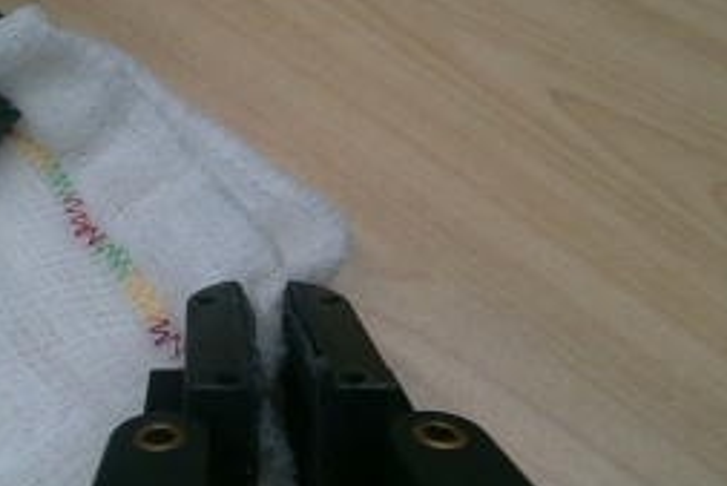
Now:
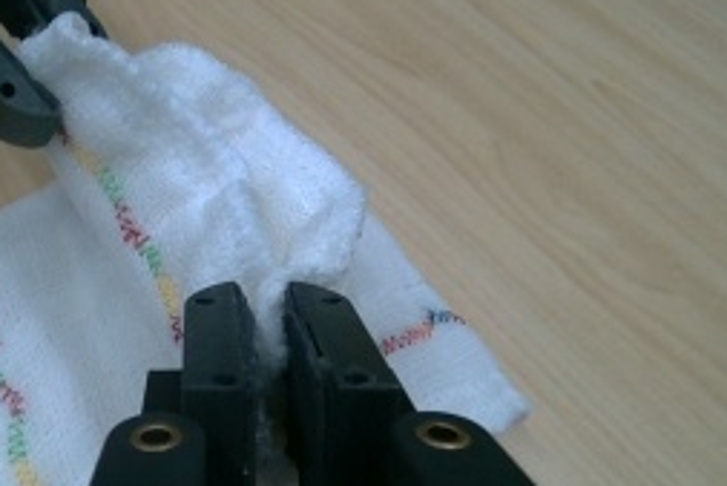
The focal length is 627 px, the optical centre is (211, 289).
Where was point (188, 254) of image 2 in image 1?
moved
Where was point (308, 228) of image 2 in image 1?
moved
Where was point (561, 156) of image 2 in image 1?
[259, 84]
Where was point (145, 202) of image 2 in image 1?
moved
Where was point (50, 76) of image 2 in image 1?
moved
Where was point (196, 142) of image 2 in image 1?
moved
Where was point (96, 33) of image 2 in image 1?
moved
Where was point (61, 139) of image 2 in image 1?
moved
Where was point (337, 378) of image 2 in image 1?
on the gripper
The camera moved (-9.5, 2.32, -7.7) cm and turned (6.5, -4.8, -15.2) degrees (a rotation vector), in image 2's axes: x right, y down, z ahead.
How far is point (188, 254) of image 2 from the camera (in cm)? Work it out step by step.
Match in image 1: it moved, so can't triangulate
Depth ≈ 10.6 cm
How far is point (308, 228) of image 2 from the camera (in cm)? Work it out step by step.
Match in image 1: it moved, so can't triangulate
Depth ≈ 10.7 cm
